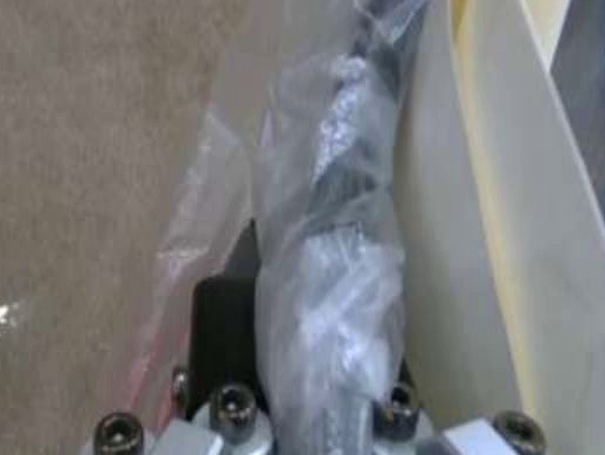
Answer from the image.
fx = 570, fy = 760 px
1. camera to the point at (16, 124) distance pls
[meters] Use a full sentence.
From the lens, the point at (16, 124) is about 0.531 m away.
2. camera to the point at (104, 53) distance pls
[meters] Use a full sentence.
From the lens, the point at (104, 53) is about 0.617 m away.
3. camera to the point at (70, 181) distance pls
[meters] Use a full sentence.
From the lens, the point at (70, 181) is about 0.538 m away.
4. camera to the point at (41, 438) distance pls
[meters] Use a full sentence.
From the lens, the point at (41, 438) is about 0.441 m away.
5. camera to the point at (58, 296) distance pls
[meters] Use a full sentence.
From the lens, the point at (58, 296) is about 0.490 m away.
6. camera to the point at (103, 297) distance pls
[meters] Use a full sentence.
From the lens, the point at (103, 297) is about 0.513 m away.
